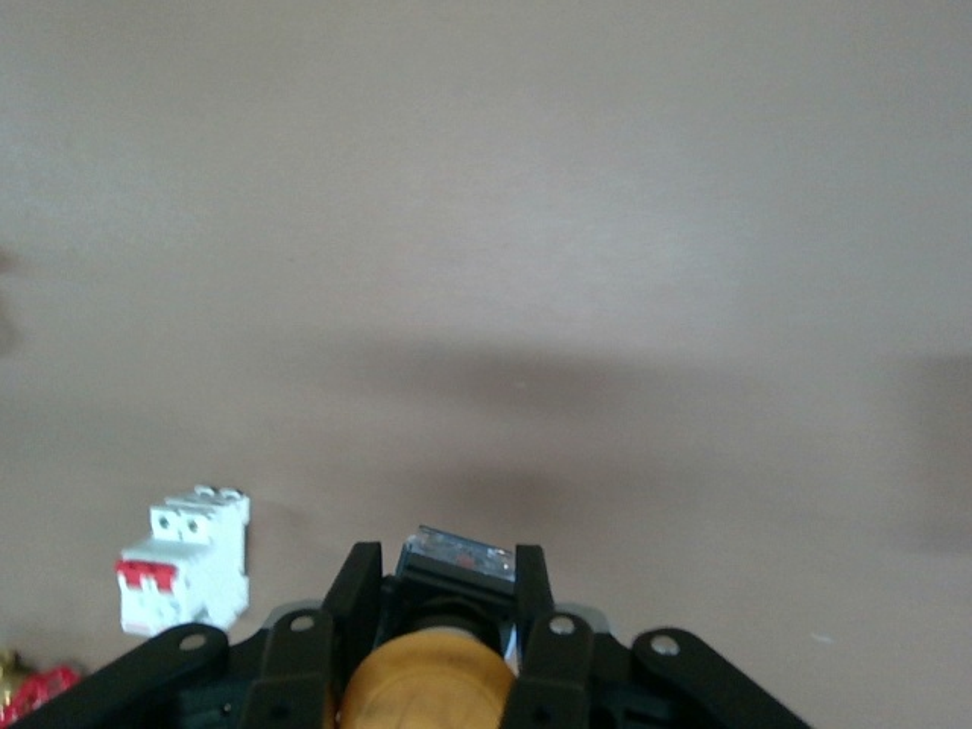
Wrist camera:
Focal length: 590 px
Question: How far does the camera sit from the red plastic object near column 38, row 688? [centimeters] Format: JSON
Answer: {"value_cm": 37.3}

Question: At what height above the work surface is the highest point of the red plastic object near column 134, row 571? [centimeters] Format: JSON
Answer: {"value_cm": 6.7}

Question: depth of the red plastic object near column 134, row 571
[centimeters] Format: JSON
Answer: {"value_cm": 30.0}

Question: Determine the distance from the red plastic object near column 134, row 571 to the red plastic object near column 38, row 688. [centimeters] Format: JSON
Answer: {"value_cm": 16.2}

